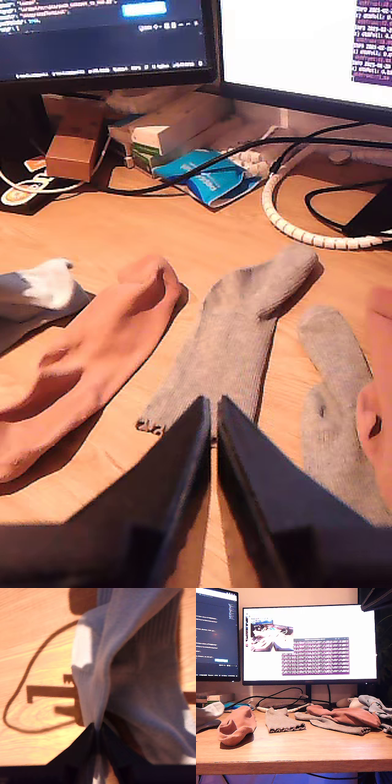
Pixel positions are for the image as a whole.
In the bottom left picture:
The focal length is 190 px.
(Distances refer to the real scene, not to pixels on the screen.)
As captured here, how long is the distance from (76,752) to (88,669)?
0.10 m

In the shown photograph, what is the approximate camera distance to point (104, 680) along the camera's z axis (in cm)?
14.4

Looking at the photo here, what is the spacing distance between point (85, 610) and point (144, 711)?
10.6 cm

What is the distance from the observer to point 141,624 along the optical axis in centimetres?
15.7

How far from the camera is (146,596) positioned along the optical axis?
14.8 cm

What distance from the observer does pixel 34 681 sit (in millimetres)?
193

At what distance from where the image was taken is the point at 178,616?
161mm

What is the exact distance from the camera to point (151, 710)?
0.557 feet

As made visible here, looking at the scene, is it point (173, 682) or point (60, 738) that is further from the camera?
point (60, 738)

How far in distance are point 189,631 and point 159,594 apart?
0.130ft

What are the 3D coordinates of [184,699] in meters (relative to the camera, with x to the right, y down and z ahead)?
(0.076, 0.012, 0.168)

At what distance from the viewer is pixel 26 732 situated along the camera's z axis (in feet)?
0.67

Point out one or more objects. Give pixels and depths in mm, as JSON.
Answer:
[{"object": "white ribbed sock", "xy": [138, 668], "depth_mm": 168}]

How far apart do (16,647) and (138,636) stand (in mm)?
122

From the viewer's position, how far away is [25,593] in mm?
181

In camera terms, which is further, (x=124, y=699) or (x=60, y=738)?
(x=60, y=738)

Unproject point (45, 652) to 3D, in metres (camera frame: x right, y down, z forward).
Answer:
(-0.052, -0.034, 0.186)
